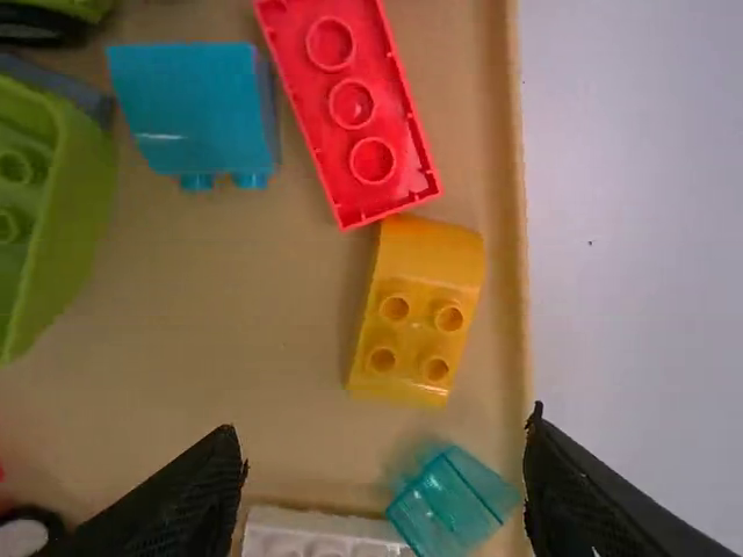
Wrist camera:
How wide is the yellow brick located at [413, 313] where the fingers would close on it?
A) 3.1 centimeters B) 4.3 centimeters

A)

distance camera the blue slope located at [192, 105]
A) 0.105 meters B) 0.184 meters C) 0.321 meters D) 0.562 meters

A)

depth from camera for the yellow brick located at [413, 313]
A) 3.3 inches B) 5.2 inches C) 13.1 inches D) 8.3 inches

B)

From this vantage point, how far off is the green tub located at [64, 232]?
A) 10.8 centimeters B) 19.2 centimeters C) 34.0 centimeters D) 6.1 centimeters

A)

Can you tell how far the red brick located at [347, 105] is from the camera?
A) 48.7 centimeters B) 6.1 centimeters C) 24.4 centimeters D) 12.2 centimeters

D)

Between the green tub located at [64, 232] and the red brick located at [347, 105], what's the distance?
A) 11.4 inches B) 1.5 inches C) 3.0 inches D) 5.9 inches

C)

